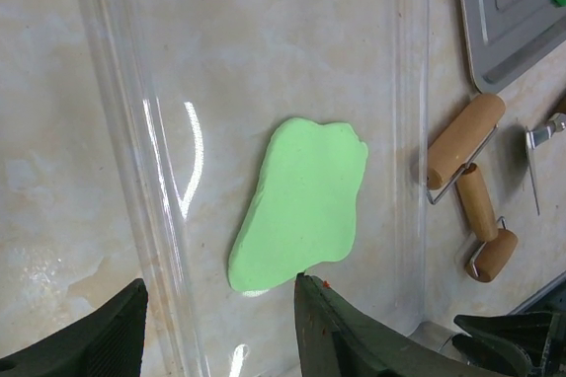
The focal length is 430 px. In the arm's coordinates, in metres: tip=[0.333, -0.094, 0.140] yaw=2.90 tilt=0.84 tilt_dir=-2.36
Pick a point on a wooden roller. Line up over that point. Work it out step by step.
Wooden roller: pixel (459, 138)
Where the gripper would land: (122, 231)
Error right in the picture ≈ 0.296 m
Error up in the picture ≈ 0.061 m
Picture right, in the arm's axes = (cos(yaw), sin(yaw)) = (cos(2.90), sin(2.90)) = (-0.971, 0.239)
Picture up, in the arm's axes = (-sin(yaw), cos(yaw)) = (-0.239, -0.971)
Move = error right × picture right + error up × picture up = 0.296 × (-0.971, 0.239) + 0.061 × (-0.239, -0.971) = (-0.302, 0.012) m
Goal = tip + move = (0.333, -0.094) + (-0.302, 0.012) = (0.031, -0.082) m
Distance to move = √((-0.302)² + 0.012²) = 0.302 m
Lined up before moving (within 0.02 m)? 0.302 ≥ 0.02, so no
